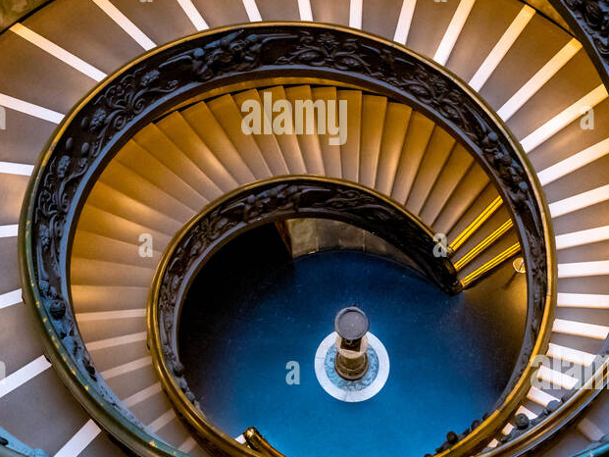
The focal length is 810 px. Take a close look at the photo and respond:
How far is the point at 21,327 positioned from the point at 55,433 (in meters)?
0.97

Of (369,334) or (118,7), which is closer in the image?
(118,7)

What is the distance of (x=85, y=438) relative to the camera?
573cm

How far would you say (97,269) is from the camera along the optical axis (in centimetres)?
928

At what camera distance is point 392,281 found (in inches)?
473

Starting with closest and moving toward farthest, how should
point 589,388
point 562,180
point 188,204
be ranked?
point 589,388 < point 562,180 < point 188,204

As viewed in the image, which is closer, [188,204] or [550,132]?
[550,132]

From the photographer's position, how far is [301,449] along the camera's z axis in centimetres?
1071

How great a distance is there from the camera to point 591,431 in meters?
5.90

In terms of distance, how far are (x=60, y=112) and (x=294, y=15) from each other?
9.35ft

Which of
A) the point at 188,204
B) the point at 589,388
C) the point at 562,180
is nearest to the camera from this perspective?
the point at 589,388

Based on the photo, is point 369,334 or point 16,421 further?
point 369,334

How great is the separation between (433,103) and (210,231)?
317 centimetres

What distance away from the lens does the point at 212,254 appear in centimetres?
1054

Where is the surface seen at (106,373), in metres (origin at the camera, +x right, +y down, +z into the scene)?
(-2.15, 1.56, 8.94)

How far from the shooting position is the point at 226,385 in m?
11.1

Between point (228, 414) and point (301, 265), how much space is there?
2.54 m

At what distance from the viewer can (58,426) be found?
577 centimetres

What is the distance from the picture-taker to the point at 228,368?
36.8 ft

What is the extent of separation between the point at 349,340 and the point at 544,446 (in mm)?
4381

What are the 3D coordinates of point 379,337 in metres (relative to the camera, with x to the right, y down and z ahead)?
(1.04, 1.51, 11.52)

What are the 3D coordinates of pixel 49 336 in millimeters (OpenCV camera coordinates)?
(-1807, 762, 5814)

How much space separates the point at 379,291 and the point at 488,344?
5.75ft
